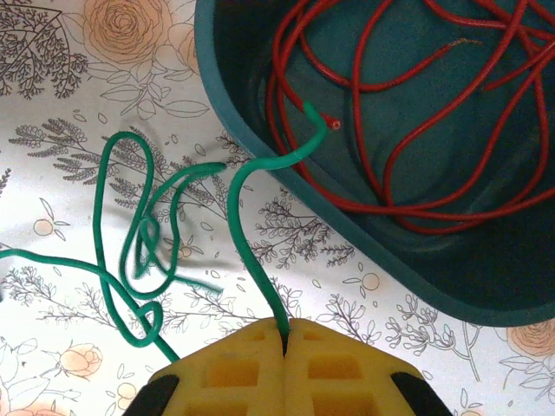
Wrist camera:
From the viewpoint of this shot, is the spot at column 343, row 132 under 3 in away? No
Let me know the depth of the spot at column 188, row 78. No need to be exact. 6 in
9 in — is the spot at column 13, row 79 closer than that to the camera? Yes
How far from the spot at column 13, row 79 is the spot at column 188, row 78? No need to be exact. 3 in
